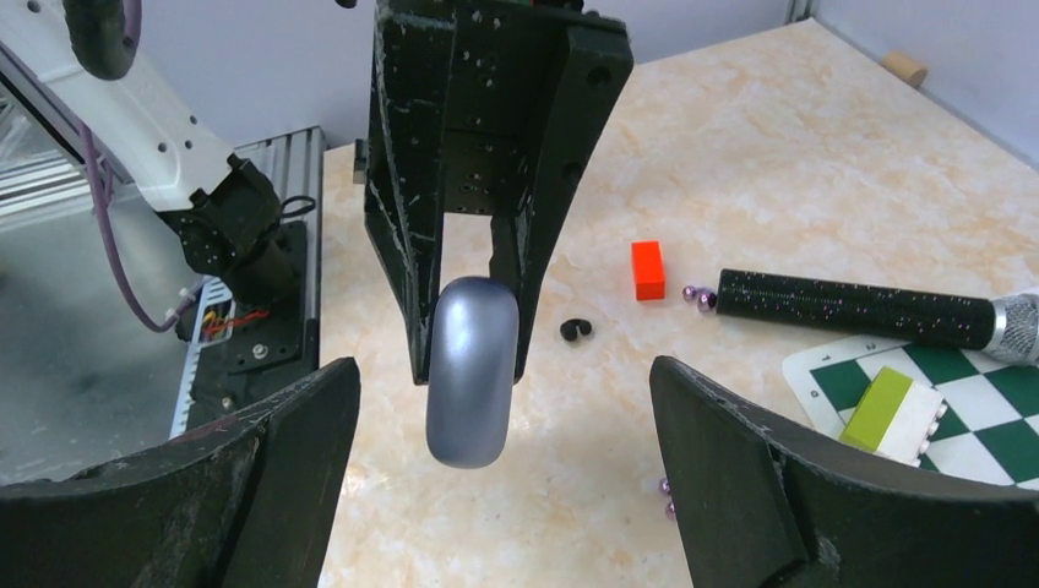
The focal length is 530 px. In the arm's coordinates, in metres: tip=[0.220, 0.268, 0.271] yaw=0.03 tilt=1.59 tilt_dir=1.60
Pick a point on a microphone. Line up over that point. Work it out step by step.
Microphone: pixel (921, 317)
Where the gripper would land: (512, 399)
Offset right in the picture ≈ 0.277 m
Offset up in the picture ≈ 0.158 m
Picture right, in the arm's axes = (cos(yaw), sin(yaw)) = (cos(0.03), sin(0.03)) = (1.000, 0.030)
Picture up, in the arm's axes = (-sin(yaw), cos(yaw)) = (-0.030, 1.000)
Move = offset right * picture right + offset up * picture up = 0.277 * (1.000, 0.030) + 0.158 * (-0.030, 1.000) = (0.272, 0.166) m
Target = tip + move = (0.220, 0.268) + (0.272, 0.166) = (0.492, 0.434) m
Distance to move = sqrt(0.272^2 + 0.166^2) = 0.319 m
Lined up to begin with (within 0.02 m)? 0.319 >= 0.02, so no
